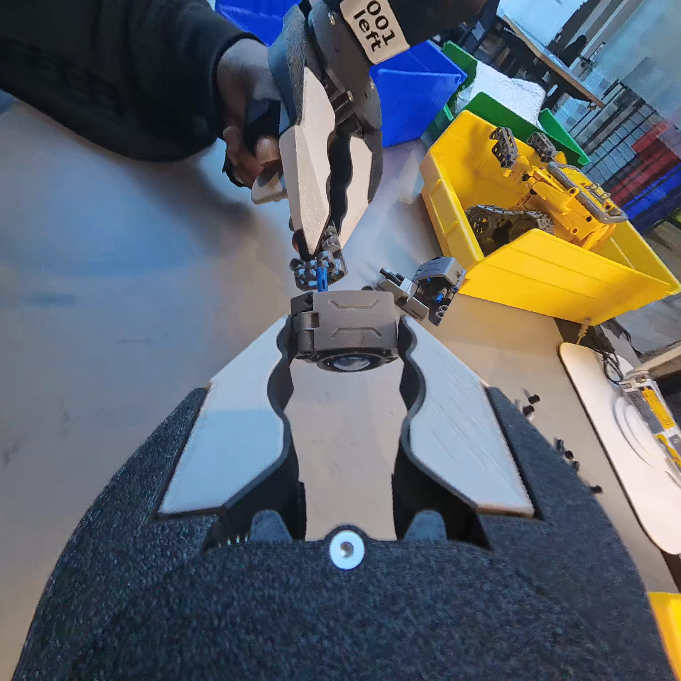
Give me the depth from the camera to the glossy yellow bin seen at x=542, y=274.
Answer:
12.7 inches.
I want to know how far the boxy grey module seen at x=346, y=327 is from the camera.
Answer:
4.8 inches.
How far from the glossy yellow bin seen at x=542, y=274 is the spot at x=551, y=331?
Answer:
4.3 inches.
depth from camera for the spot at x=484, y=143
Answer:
15.8 inches.
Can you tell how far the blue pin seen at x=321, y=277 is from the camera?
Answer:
6.0 inches.
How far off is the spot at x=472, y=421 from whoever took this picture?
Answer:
3.1 inches.
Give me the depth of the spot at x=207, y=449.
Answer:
2.9 inches.
